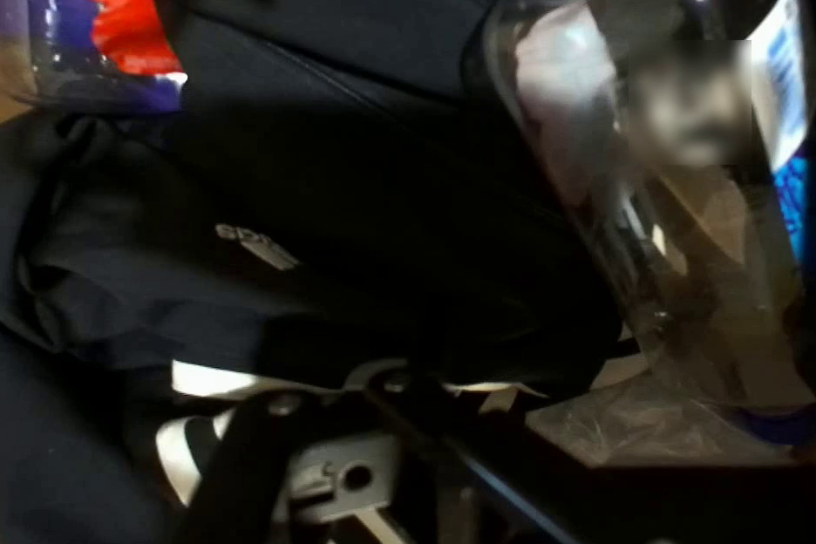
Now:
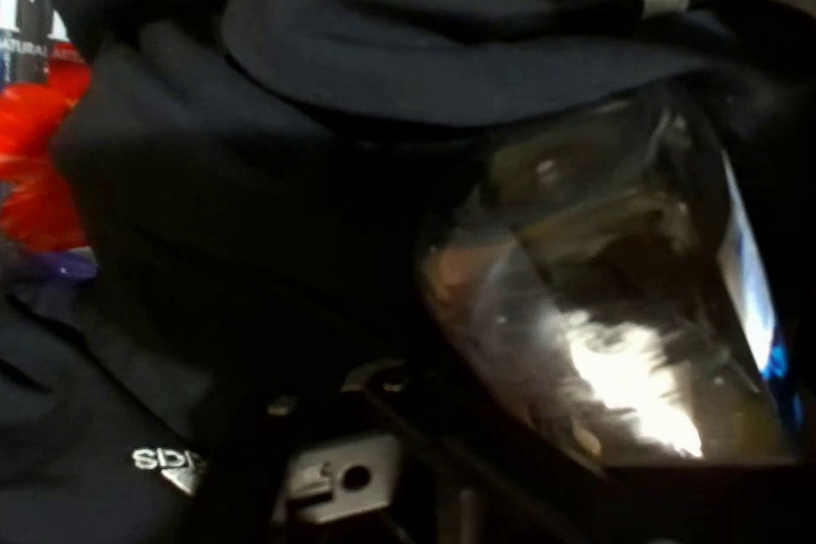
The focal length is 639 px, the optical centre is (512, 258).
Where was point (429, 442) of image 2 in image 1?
on the gripper
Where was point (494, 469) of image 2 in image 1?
on the gripper
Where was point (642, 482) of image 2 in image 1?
on the gripper
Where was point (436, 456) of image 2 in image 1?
on the gripper
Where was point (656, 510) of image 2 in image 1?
on the gripper
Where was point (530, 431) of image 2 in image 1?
on the gripper
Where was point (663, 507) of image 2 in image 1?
on the gripper
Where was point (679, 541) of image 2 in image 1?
on the gripper
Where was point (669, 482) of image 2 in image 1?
on the gripper
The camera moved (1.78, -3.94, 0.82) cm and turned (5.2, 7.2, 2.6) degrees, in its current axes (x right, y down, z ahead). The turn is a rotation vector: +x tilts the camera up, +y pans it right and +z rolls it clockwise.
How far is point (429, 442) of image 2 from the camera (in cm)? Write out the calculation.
Same point in image 1: it moves with the camera, so can't triangulate
Depth: about 9.6 cm
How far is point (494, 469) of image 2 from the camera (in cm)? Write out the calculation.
Same point in image 1: it moves with the camera, so can't triangulate
Depth: about 8.6 cm
